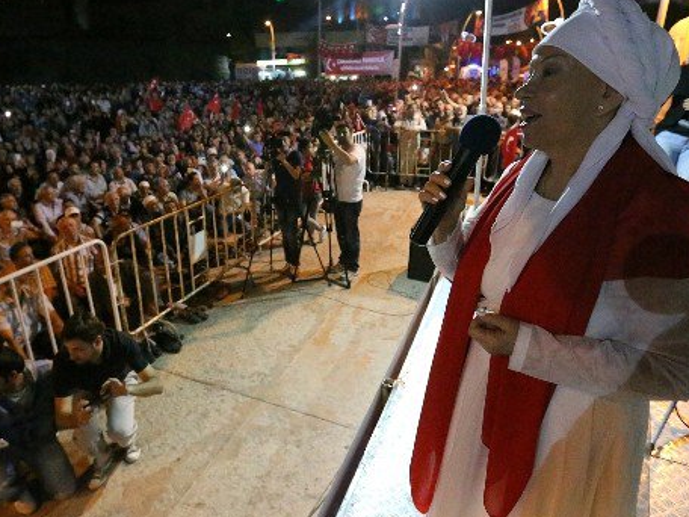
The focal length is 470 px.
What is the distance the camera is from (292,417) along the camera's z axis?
3953mm

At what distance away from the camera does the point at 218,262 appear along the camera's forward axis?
20.9 feet

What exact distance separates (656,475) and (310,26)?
55.3 m

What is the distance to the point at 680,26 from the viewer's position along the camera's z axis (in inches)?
393

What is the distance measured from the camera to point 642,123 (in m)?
1.34

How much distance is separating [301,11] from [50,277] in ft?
185

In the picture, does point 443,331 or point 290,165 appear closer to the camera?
point 443,331

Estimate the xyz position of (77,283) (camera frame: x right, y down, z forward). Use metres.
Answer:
(-2.84, 0.27, 4.74)

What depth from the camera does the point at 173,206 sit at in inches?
244

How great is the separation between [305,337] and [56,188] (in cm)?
557

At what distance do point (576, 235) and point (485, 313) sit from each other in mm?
316

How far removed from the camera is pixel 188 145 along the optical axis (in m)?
12.0

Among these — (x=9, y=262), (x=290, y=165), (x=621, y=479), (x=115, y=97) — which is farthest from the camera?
(x=115, y=97)

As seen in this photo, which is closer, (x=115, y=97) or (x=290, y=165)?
(x=290, y=165)

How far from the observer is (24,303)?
4.24 metres

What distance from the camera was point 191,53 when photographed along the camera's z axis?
1872 inches

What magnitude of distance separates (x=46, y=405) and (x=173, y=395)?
3.79ft

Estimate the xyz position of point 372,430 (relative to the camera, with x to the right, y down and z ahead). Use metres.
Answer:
(0.15, 1.03, 2.94)

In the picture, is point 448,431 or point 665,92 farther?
point 448,431

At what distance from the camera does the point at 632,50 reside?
1249 millimetres

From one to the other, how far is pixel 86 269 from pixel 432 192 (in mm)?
4206

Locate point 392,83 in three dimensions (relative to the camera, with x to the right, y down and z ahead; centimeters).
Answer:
(263, -1010, 2731)

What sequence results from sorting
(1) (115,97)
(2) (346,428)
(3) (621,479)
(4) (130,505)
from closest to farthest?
(3) (621,479) → (4) (130,505) → (2) (346,428) → (1) (115,97)
